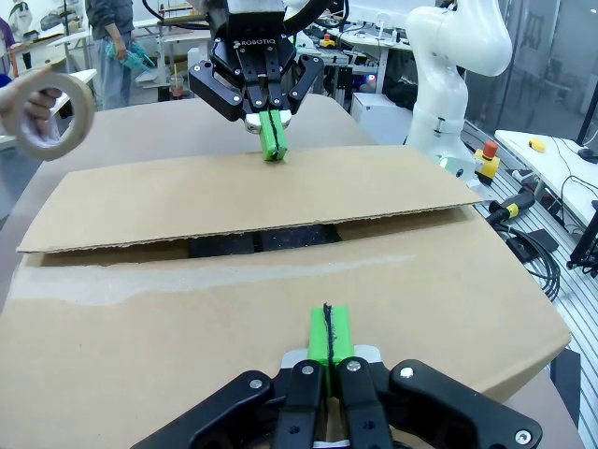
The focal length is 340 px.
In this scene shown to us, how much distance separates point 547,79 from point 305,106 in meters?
2.763

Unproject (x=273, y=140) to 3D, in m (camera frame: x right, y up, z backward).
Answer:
(-0.020, 0.070, -0.266)

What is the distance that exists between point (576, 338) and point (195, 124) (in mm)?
795

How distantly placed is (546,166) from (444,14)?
0.545 metres

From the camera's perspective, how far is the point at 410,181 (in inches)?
10.23

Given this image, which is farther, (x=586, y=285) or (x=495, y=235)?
(x=586, y=285)

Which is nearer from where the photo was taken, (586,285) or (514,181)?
(586,285)

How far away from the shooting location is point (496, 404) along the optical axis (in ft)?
0.229

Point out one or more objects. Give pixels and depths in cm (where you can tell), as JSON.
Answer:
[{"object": "box", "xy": [281, 291], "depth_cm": 17.5}, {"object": "tape roll", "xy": [82, 98]}]

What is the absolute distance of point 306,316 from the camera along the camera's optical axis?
0.532 ft

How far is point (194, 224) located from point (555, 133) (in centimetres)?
309.7

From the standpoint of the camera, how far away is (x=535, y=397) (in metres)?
0.224

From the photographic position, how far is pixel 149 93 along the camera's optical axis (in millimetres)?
3272

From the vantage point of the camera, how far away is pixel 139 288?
167 millimetres

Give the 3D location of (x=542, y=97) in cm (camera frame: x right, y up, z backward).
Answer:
(213.2, 113.5, -224.4)

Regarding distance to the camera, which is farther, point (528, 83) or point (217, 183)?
point (528, 83)

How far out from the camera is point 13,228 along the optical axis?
1.125 feet

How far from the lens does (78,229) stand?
186 millimetres
